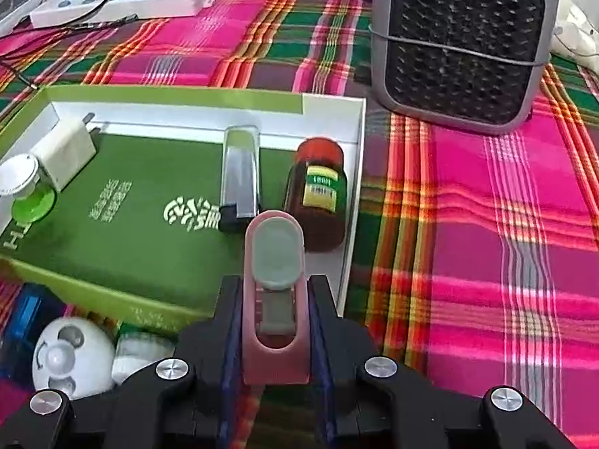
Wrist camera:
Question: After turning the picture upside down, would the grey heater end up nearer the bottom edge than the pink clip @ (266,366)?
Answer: yes

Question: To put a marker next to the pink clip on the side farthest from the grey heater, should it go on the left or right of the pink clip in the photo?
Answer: left

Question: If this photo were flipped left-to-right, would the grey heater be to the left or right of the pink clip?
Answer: left

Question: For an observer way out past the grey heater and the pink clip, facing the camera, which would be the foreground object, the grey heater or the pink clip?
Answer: the grey heater

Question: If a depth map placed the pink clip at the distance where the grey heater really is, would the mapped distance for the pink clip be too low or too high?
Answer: too high

